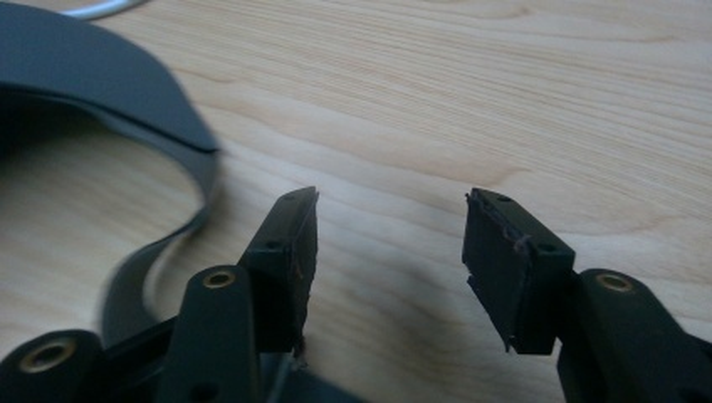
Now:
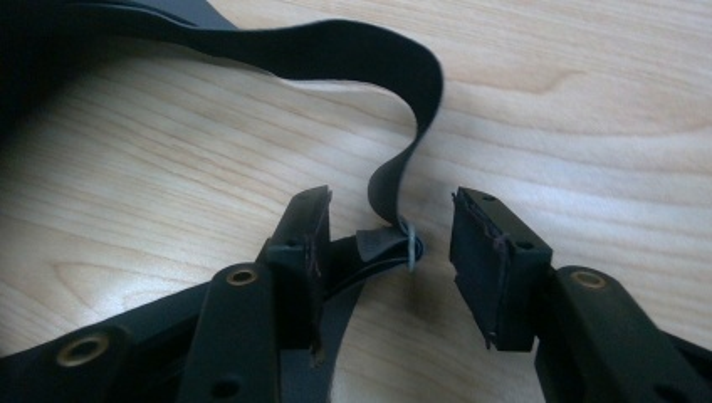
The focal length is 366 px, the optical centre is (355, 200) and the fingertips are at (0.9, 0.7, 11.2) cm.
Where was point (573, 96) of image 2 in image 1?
[519, 192]
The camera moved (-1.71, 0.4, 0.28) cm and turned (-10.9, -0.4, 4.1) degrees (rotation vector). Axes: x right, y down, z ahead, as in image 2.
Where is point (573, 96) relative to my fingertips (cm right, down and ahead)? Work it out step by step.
Same point in image 1: (519, 192)
Lens distortion: small
Corrected for the turn = (519, 192) rotated by (10.9, 0.4, -4.1) degrees = (523, 109)
Disparity in x = 523 - 573 = -50 px
Pixels from centre = 523 - 355 = 168 px
Depth = (focal length * move right - pixels from centre * move ahead) / disparity = (366 * (-1.71) - 168 * 0.28) / (-50) = (-625.86 - 47.04) / (-50) = -672.9 / (-50) = 13.5 cm
Right of the camera = (x - centre x) * depth / focal length = (573 - 355) * 13.5 / 366 = 8.0 cm
Down from the camera = (y - centre y) * depth / focal length = (96 - 200) * 13.5 / 366 = -3.8 cm
From the fingertips = (right, down, depth) - fingertips = (8.0, -3.8, 13.5) - (0.9, 0.7, 11.2) = (7.1, -4.5, 2.3) cm
Between the fingers? no
